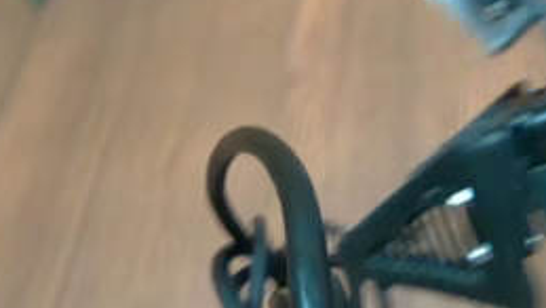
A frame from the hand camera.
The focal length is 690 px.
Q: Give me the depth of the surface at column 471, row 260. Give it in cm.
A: 24.3 centimetres
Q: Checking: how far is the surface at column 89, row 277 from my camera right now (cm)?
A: 66.2 centimetres
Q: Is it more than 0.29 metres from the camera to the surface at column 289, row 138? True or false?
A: true
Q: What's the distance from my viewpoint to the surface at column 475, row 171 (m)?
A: 0.229 metres
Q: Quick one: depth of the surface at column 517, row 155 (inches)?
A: 9.0 inches
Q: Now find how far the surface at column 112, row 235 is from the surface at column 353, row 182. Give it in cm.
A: 24.3 centimetres
